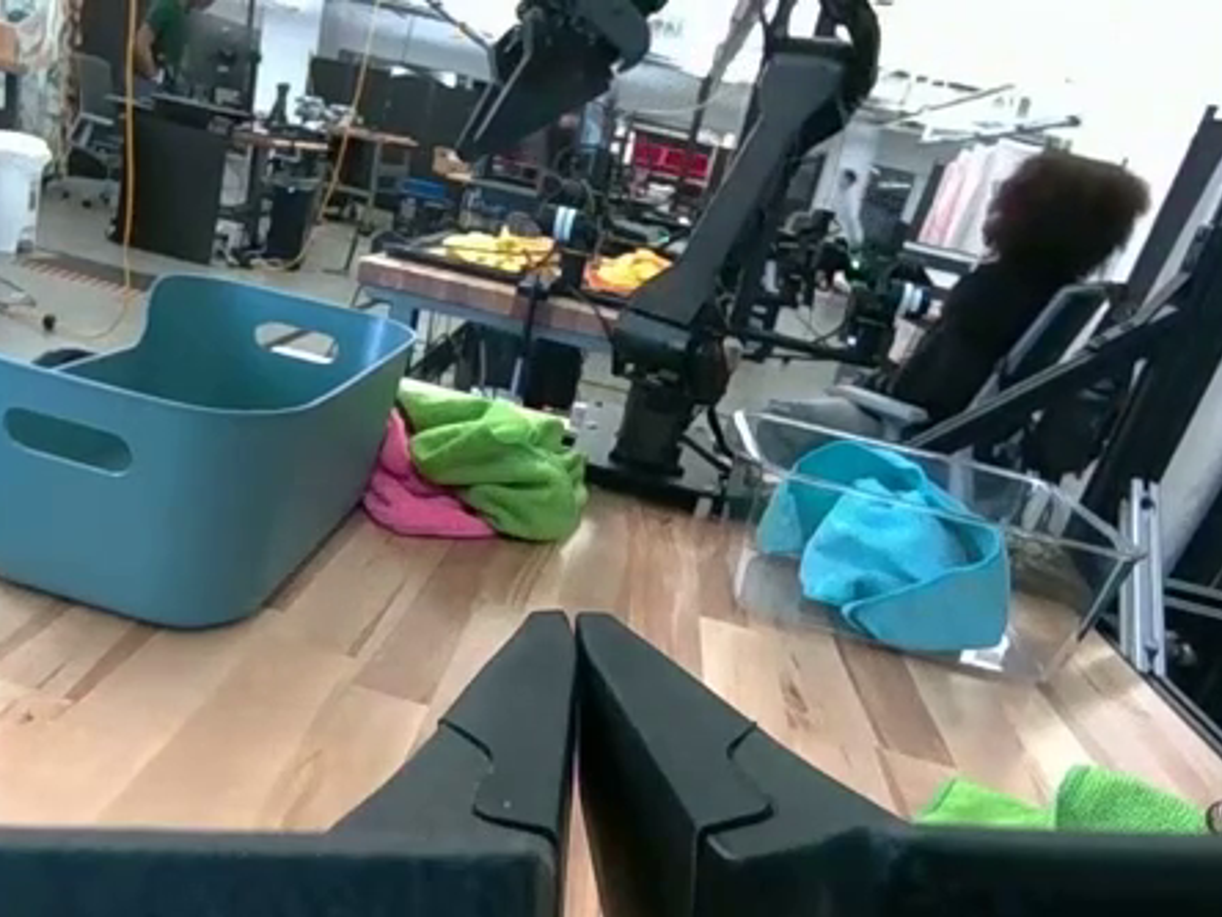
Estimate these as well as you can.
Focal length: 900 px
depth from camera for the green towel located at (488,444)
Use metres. ~0.603 metres.
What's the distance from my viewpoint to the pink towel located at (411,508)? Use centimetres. ~59.3 centimetres.
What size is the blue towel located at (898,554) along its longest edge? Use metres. ~0.162 metres.
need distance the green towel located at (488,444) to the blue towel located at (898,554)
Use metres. ~0.272 metres.
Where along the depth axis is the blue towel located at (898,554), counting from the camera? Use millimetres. ~560 millimetres.
